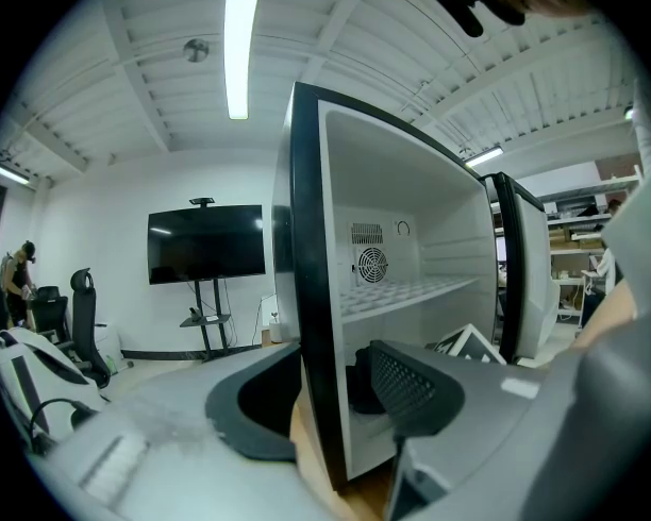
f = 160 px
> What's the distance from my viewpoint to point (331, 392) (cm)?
~10.5 cm.
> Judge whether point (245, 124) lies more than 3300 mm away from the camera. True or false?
False.
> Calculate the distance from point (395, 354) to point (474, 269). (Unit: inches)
~14.3 in.
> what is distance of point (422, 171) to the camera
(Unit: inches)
~8.3 in.
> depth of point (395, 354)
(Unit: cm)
~6.9 cm.
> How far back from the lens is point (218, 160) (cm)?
~177.1 cm.
